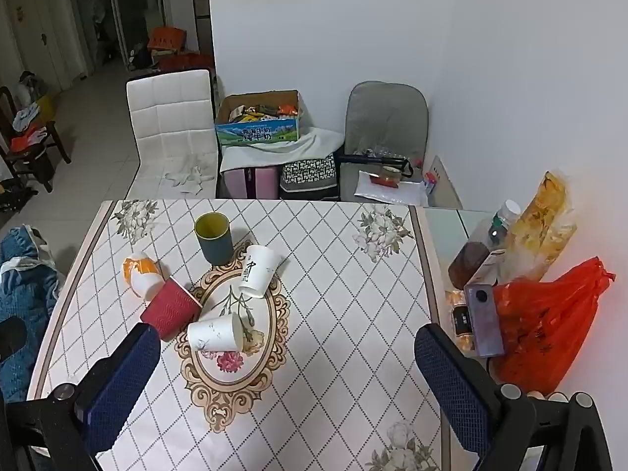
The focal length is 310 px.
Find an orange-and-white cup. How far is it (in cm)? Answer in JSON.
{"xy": [142, 275], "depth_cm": 55.1}
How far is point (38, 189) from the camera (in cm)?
188.6
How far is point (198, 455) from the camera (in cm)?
40.2
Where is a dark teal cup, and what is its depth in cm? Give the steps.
Location: (213, 233)
Opposite edges: (210, 213), (218, 265)
Size in pixels = sqrt((218 - 210)**2 + (265 - 213)**2) = 53 px
Real size ~ 11.2 cm
Distance from the camera = focal length * real size / size in pixels = 310 * 11.2 / 53 = 65.5 cm
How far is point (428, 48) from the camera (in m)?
0.994
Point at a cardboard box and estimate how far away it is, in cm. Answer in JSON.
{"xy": [282, 130], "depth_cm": 116.3}
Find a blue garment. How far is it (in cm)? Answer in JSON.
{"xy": [34, 309], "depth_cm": 80.3}
